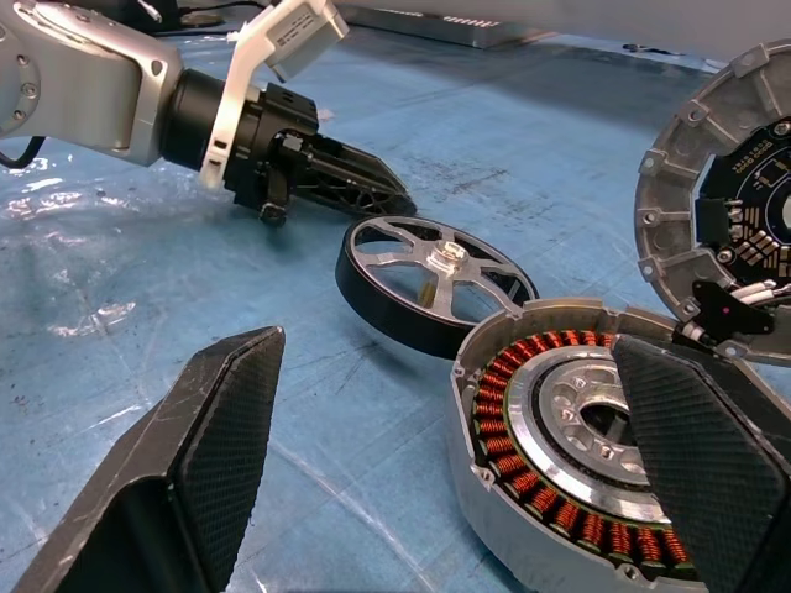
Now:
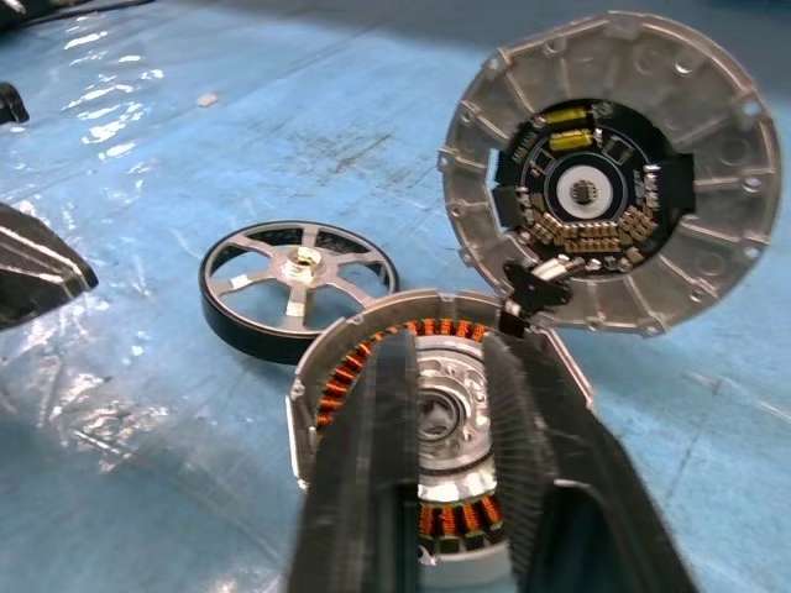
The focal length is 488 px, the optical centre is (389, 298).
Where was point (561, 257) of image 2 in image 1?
[767, 282]
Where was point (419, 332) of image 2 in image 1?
[580, 342]
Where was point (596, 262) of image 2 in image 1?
out of view
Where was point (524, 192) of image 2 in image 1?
[737, 205]
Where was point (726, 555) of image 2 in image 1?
out of view
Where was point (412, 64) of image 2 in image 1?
[523, 117]
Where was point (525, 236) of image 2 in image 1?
[727, 254]
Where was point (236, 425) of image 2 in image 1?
[355, 409]
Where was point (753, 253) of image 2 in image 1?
out of view
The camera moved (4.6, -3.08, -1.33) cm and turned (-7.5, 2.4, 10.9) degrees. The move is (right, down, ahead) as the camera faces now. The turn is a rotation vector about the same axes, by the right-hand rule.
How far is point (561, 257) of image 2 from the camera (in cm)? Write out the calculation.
Same point in image 1: (767, 282)
Lens distortion: small
With the camera's turn undone = (767, 282) rotated by (7.5, -2.4, -10.9) degrees = (728, 150)
Parallax in x = 728 − 561 = 167 px
Pixels from centre = 728 − 389 = 339 px
Depth = (focal length × move right − pixels from centre × move ahead) / parallax = (488 × 4.6 − 339 × (-1.33)) / 167 = (2244.8 − (-450.87)) / 167 = 2695.67 / 167 = 16.1 cm
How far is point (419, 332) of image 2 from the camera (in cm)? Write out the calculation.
Same point in image 1: (580, 342)
Lens distortion: small
With the camera's turn undone = (580, 342) rotated by (7.5, -2.4, -10.9) degrees = (556, 244)
Parallax in x = 556 − 419 = 137 px
Pixels from centre = 556 − 389 = 167 px
Depth = (focal length × move right − pixels from centre × move ahead) / parallax = (488 × 4.6 − 167 × (-1.33)) / 137 = (2244.8 − (-222.11)) / 137 = 2466.91 / 137 = 18.0 cm
